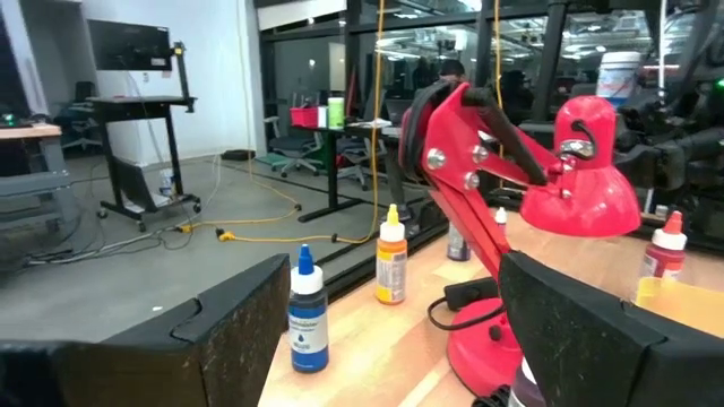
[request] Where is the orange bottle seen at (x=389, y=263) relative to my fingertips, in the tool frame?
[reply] right by 1.7 cm, then down by 15.2 cm, then forward by 28.1 cm
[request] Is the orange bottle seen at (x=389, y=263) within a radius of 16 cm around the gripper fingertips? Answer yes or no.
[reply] no
